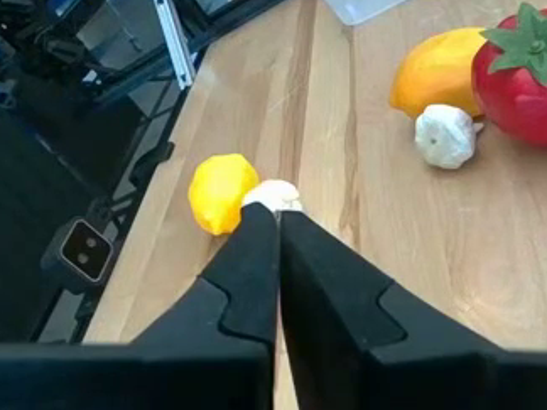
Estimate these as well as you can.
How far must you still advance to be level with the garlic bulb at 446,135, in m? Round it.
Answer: 0.19m
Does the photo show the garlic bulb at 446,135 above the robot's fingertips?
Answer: yes
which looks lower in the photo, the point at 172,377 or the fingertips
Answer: the point at 172,377
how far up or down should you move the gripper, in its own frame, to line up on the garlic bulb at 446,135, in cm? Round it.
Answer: down 5cm
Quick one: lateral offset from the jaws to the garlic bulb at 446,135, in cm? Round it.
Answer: right 11cm
